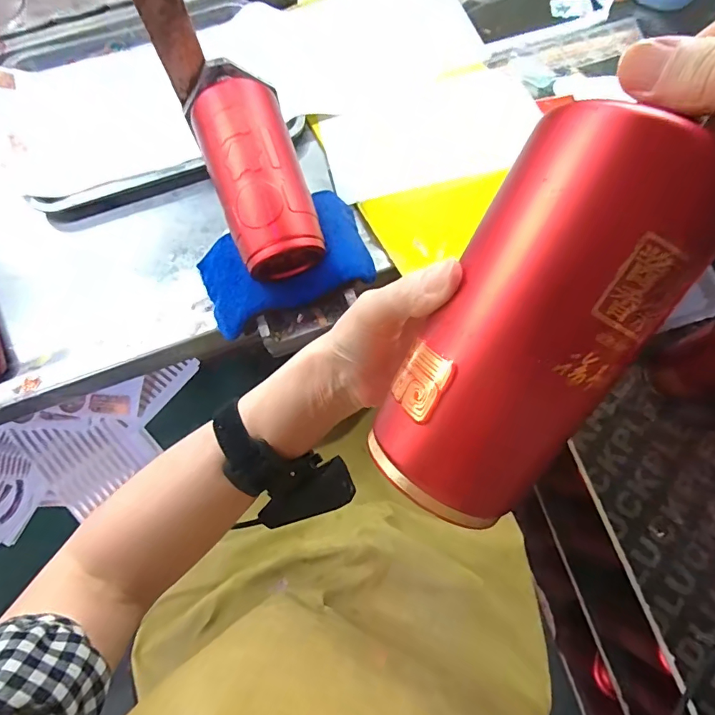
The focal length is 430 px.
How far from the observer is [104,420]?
2.218ft

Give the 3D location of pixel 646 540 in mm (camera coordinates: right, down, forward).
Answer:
(377, 239, 555)

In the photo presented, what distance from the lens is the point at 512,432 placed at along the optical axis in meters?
0.182

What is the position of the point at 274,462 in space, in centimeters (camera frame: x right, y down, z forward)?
(-5.5, 7.0, 28.5)

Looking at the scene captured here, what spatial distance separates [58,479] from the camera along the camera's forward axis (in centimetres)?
67.3

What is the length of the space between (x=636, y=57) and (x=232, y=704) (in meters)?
0.291

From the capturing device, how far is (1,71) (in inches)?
21.21

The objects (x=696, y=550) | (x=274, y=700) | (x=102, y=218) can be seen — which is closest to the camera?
(x=274, y=700)

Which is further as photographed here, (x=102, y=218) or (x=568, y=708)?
(x=568, y=708)

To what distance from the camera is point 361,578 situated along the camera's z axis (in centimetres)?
32.1

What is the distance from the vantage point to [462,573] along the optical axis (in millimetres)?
403

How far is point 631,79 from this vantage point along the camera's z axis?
0.511ft

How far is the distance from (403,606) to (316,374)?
200mm

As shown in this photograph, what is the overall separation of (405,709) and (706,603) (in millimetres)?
569

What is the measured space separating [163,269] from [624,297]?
467mm

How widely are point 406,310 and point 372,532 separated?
0.312 metres

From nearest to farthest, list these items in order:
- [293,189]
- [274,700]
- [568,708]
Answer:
[274,700]
[293,189]
[568,708]

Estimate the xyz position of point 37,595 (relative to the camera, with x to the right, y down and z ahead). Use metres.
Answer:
(-0.197, 0.146, 0.262)

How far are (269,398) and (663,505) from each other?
23.18 inches

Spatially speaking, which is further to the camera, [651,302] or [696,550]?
[696,550]

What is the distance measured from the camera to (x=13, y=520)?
2.108 ft

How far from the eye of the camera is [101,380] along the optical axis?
454mm

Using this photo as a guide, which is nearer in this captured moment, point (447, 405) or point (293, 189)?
point (447, 405)
